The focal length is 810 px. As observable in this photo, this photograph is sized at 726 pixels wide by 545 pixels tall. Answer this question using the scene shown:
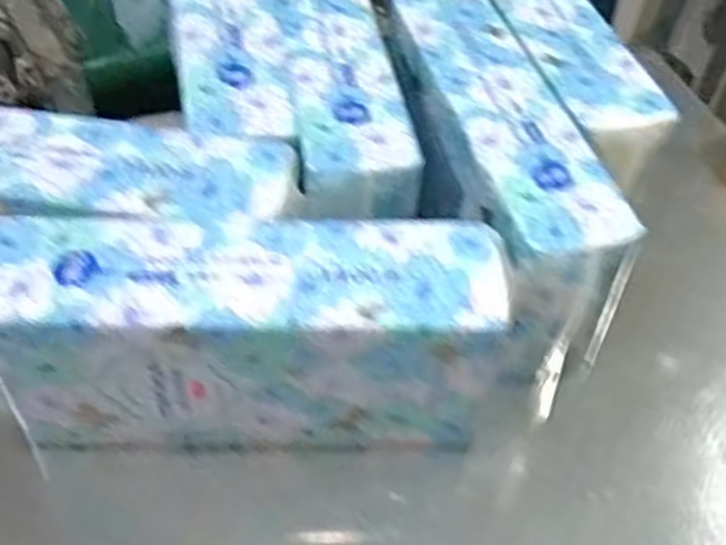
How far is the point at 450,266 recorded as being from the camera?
1.770 feet

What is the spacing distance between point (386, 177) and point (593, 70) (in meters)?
0.22

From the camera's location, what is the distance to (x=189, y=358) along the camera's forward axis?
525 mm

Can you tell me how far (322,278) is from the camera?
1.731ft

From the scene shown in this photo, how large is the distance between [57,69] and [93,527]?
1.516 ft

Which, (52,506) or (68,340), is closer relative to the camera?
(68,340)

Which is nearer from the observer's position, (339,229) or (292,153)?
(339,229)

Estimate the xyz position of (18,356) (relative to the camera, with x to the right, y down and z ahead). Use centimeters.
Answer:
(-22.4, 5.4, 52.1)

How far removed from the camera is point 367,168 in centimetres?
59.6

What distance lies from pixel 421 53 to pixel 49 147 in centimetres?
31.6

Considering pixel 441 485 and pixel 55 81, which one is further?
pixel 55 81

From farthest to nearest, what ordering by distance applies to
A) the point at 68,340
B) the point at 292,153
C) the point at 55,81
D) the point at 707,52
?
1. the point at 707,52
2. the point at 55,81
3. the point at 292,153
4. the point at 68,340

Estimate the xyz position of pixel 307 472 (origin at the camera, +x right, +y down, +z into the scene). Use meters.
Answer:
(-0.045, 0.164, 0.664)

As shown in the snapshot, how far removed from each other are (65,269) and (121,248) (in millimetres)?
38

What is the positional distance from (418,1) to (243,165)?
0.26m

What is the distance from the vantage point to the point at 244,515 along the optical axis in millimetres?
666

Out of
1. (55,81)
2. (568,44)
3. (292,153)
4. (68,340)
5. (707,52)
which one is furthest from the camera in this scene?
(707,52)

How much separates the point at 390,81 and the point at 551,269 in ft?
0.72

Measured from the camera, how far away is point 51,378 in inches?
21.55

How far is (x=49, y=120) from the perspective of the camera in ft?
2.01

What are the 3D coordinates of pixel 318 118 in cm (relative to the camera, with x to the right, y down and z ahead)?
(-3.5, -12.0, 63.2)

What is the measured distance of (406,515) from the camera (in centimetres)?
66.3

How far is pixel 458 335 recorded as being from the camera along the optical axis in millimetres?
515
